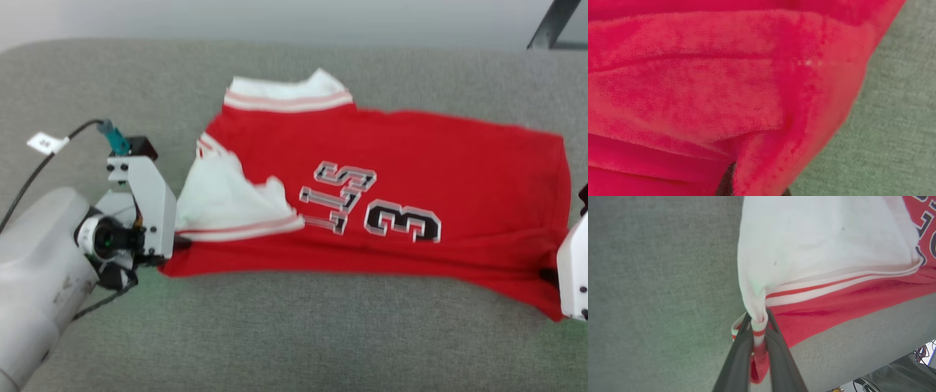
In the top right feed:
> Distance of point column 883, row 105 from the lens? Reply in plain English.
Point column 883, row 105 lies at roughly 0.102 m from the camera.
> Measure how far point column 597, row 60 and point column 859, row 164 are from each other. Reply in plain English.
The estimated distance from point column 859, row 164 to point column 597, row 60 is 0.086 m.
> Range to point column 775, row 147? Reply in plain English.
The z-distance from the camera to point column 775, row 147 is 0.089 m.
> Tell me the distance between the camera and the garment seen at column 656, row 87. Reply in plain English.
Looking through the camera, the garment seen at column 656, row 87 is about 0.092 m away.
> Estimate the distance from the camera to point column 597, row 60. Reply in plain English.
Looking through the camera, point column 597, row 60 is about 0.093 m away.
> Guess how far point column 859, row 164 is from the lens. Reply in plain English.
Measured from the camera, point column 859, row 164 is 0.105 m away.
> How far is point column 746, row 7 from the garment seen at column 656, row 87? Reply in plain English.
Taking depth into account, point column 746, row 7 and the garment seen at column 656, row 87 are 0.034 m apart.
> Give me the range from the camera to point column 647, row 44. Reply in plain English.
Looking through the camera, point column 647, row 44 is about 0.092 m away.
